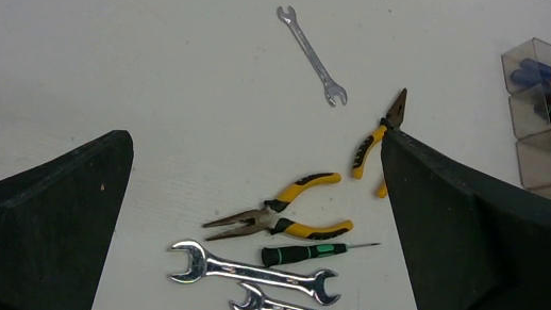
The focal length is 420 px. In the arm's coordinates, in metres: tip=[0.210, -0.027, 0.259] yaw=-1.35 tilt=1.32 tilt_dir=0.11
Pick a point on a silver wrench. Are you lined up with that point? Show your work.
Silver wrench: at (259, 305)
Spot straight below the gripper: (152, 220)
Offset right in the picture ~ 0.108 m
Offset up in the picture ~ -0.073 m
Picture right, in the arm's axes = (cos(yaw), sin(yaw)) = (cos(-1.35), sin(-1.35)) = (0.219, -0.976)
Picture up, in the arm's axes = (-sin(yaw), cos(yaw)) = (0.976, 0.219)
Move = offset right * picture right + offset up * picture up = 0.108 * (0.219, -0.976) + (-0.073) * (0.976, 0.219) = (-0.048, -0.121) m
Goal = tip + move = (0.210, -0.027) + (-0.048, -0.121) = (0.162, -0.148) m
Distance to move = sqrt((-0.048)**2 + (-0.121)**2) = 0.130 m
Lined up (within 0.02 m)? 0.130 >= 0.02, so no
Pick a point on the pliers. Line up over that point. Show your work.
Pliers: at (255, 219)
Spot straight below the gripper: (152, 220)
Offset right in the picture ~ 0.100 m
Offset up in the picture ~ 0.004 m
Picture right, in the arm's axes = (cos(yaw), sin(yaw)) = (cos(-1.35), sin(-1.35)) = (0.219, -0.976)
Picture up, in the arm's axes = (-sin(yaw), cos(yaw)) = (0.976, 0.219)
Move = offset right * picture right + offset up * picture up = 0.100 * (0.219, -0.976) + 0.004 * (0.976, 0.219) = (0.026, -0.097) m
Goal = tip + move = (0.210, -0.027) + (0.026, -0.097) = (0.236, -0.124) m
Distance to move = sqrt(0.026**2 + (-0.097)**2) = 0.100 m
Lined up to begin with (within 0.02 m)? 0.100 >= 0.02, so no
